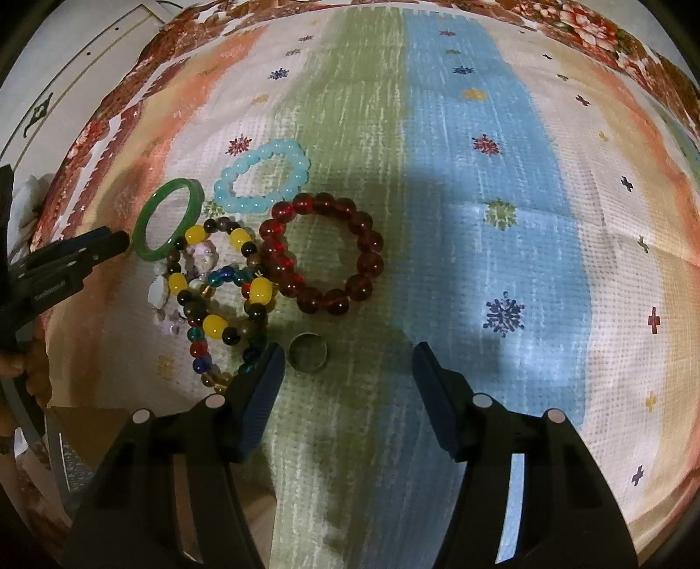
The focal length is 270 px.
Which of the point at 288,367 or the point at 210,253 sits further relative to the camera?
the point at 210,253

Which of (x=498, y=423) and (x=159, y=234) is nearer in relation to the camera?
(x=498, y=423)

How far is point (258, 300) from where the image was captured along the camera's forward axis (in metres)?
0.131

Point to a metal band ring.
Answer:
(309,352)

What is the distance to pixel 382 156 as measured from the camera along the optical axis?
0.160m

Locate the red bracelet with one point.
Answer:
[323, 253]

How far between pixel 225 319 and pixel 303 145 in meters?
0.129

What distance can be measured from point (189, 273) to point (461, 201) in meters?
0.174

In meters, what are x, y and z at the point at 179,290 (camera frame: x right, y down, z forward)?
(-0.102, 0.004, 0.138)

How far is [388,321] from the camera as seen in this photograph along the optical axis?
12.9 cm

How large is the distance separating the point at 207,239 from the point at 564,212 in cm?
23.7

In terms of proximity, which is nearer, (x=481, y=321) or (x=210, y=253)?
(x=481, y=321)

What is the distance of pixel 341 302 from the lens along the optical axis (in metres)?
0.131

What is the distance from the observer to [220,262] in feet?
0.505

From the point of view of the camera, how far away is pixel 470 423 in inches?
2.58

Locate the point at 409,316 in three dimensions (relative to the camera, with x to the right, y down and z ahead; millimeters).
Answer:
(29, 16, 128)

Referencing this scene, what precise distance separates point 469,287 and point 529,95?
21.1 centimetres

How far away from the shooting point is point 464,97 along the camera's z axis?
16.8 cm

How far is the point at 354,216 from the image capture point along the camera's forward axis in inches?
5.70
